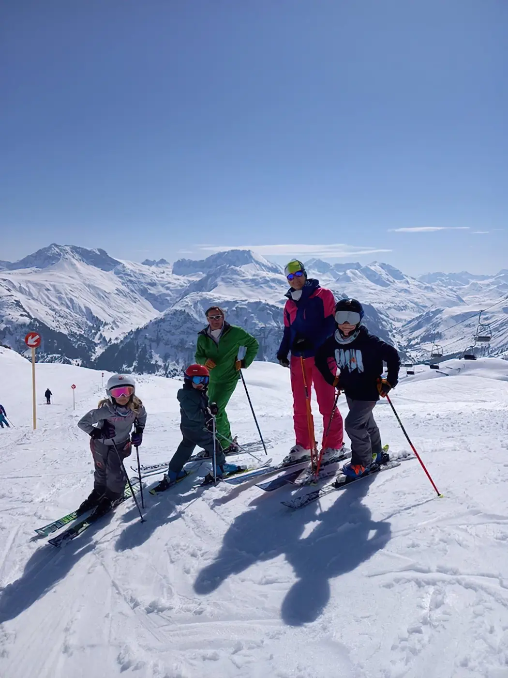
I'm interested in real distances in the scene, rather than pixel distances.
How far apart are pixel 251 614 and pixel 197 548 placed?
1.49 meters

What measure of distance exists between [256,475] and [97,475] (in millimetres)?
2647

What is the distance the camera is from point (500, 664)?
2.74 m

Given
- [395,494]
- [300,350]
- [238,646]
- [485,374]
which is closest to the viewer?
[238,646]

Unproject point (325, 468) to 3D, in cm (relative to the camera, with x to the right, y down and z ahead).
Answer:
(121, 219, 664)

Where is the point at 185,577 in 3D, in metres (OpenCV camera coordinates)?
(-0.81, 2.79, 4.59)

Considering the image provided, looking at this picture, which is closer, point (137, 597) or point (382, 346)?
point (137, 597)

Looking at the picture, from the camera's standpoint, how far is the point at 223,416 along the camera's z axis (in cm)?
824

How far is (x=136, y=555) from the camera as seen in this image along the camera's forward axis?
5.18 meters

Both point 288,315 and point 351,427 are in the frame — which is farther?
point 288,315

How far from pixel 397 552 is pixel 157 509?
3.76 metres

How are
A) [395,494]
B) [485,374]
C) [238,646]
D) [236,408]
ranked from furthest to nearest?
[485,374]
[236,408]
[395,494]
[238,646]

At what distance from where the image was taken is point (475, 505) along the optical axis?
484cm

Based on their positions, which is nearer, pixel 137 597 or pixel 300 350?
pixel 137 597

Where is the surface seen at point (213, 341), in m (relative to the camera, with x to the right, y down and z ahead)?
(-0.82, 0.05, 7.88)

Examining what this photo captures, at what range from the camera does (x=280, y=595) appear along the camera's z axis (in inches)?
156

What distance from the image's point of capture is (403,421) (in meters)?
11.4

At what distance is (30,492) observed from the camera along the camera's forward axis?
786cm

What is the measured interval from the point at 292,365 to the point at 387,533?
10.2 ft

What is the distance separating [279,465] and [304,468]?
0.49 m

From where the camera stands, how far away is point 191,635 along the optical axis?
365 cm

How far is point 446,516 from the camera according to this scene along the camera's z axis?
4730mm

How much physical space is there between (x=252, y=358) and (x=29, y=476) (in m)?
5.85
